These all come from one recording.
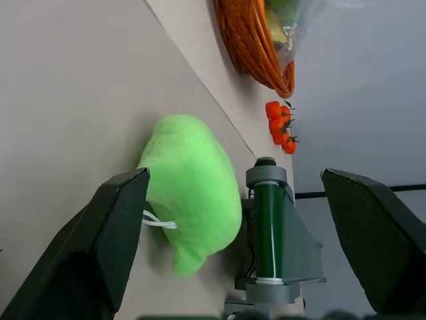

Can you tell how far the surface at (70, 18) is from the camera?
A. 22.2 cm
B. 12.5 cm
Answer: B. 12.5 cm
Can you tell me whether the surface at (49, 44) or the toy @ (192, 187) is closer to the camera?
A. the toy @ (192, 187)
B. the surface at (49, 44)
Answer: B. the surface at (49, 44)
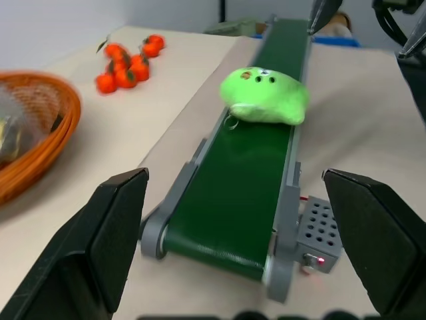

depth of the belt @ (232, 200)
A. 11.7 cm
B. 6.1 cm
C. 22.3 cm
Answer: C. 22.3 cm
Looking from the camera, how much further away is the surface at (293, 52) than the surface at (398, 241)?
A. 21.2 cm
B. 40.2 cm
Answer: B. 40.2 cm
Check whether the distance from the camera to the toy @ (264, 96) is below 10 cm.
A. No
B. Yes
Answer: A. No
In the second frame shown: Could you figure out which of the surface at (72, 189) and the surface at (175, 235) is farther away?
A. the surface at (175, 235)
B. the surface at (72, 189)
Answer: B. the surface at (72, 189)
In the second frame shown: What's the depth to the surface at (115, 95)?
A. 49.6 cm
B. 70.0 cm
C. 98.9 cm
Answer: A. 49.6 cm
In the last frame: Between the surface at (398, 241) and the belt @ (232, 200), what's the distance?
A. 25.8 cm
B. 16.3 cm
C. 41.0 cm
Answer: B. 16.3 cm
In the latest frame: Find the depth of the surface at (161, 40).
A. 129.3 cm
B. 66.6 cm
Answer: B. 66.6 cm
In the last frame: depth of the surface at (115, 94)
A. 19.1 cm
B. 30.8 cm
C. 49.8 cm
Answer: C. 49.8 cm
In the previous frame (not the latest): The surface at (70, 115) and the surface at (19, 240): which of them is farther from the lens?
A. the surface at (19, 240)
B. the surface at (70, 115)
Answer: B. the surface at (70, 115)
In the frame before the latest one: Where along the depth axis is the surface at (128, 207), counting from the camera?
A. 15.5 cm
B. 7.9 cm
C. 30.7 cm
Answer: B. 7.9 cm
